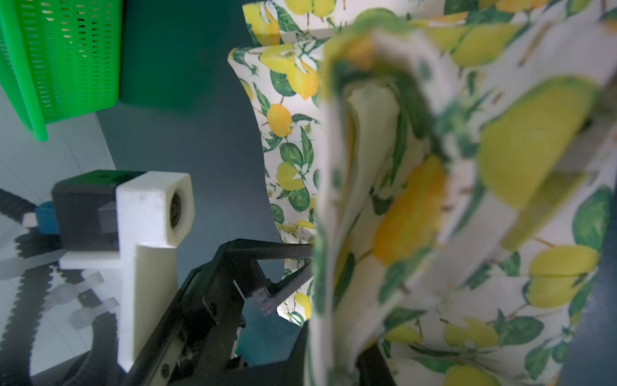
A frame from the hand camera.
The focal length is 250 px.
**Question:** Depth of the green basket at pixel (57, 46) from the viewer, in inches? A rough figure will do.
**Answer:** The distance from the camera to the green basket at pixel (57, 46) is 11 inches.

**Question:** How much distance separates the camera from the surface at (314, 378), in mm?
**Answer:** The estimated depth of the surface at (314, 378) from the camera is 65 millimetres.

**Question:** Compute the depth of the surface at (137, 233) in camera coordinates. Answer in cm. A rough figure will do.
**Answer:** In this image, the depth of the surface at (137, 233) is roughly 12 centimetres.

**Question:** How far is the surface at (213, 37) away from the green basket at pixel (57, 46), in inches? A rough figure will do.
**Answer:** The actual distance between the surface at (213, 37) and the green basket at pixel (57, 46) is close to 8 inches.

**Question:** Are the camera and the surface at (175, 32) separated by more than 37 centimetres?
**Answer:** no

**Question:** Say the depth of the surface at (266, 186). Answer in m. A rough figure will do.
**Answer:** The range from the camera to the surface at (266, 186) is 0.24 metres.

